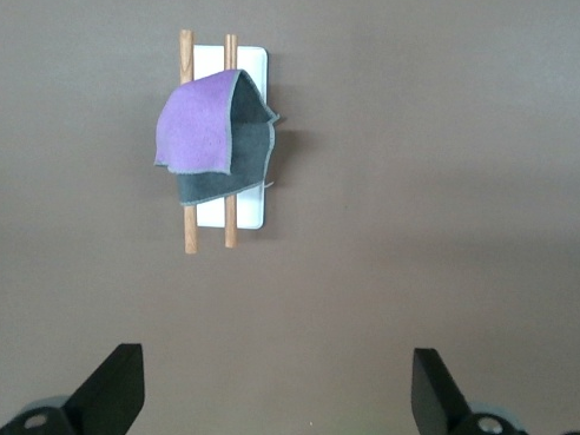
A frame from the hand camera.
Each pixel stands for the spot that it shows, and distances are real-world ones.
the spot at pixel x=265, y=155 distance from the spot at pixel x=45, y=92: 0.34 m
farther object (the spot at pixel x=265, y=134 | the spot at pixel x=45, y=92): the spot at pixel x=45, y=92
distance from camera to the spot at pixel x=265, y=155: 0.52 m
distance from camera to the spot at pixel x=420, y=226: 0.62 m
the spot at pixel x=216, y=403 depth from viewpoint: 0.71 m
